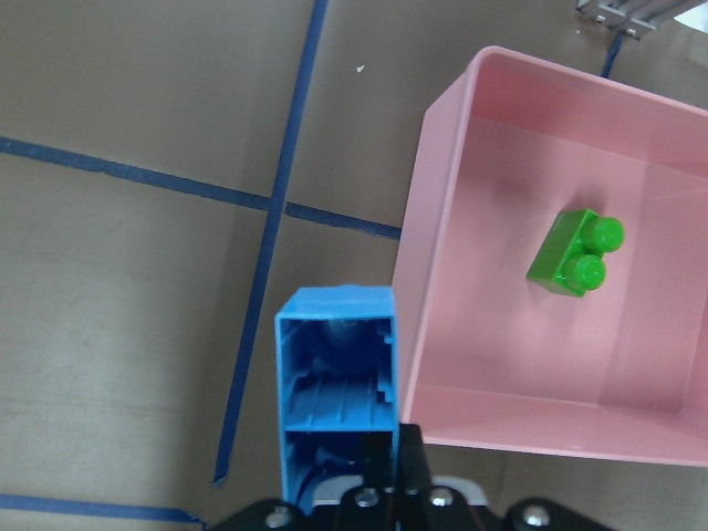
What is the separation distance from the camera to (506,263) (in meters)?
0.437

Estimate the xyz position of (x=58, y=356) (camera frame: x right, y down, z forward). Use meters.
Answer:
(-0.219, 0.067, 0.371)

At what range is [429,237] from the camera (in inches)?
12.69

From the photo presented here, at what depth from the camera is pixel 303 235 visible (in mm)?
401

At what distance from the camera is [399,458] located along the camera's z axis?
0.142m

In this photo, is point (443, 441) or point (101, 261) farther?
point (101, 261)

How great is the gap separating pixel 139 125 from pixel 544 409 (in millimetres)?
385

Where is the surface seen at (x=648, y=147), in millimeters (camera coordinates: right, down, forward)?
(233, -95, 421)

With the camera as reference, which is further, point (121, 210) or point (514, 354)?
point (514, 354)

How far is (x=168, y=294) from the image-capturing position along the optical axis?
38.3 cm

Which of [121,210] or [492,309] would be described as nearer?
[121,210]

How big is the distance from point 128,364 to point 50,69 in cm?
21.3

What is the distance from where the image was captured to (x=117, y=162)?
36.6 cm

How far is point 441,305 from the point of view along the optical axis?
0.429 meters

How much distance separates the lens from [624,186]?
454mm

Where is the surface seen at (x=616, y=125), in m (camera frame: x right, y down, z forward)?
(0.189, -0.103, 0.385)

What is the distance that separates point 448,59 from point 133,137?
24.6 centimetres

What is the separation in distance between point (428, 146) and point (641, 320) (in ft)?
0.885

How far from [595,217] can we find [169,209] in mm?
329

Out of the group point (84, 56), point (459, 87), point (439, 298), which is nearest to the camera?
point (459, 87)

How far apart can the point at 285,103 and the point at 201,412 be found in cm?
24.4

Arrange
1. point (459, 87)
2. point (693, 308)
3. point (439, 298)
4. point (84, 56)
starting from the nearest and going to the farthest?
point (459, 87)
point (84, 56)
point (439, 298)
point (693, 308)

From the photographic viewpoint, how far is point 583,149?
0.441 meters
